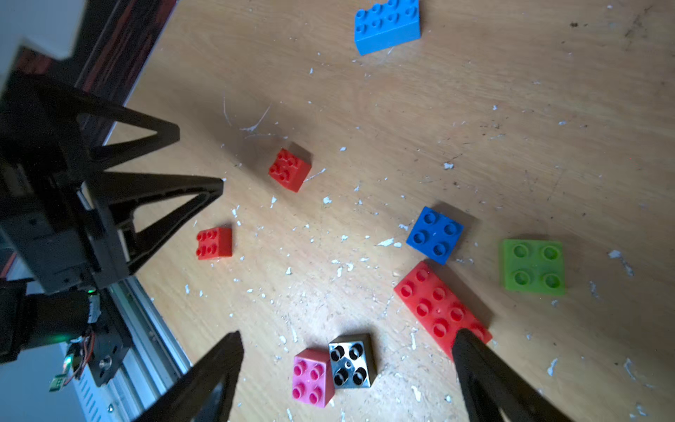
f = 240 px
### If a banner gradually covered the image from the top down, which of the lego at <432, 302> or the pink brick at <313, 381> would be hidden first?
The lego

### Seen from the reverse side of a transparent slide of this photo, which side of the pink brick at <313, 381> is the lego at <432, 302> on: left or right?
Left

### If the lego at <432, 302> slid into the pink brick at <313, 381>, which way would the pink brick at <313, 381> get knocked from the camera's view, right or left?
Left

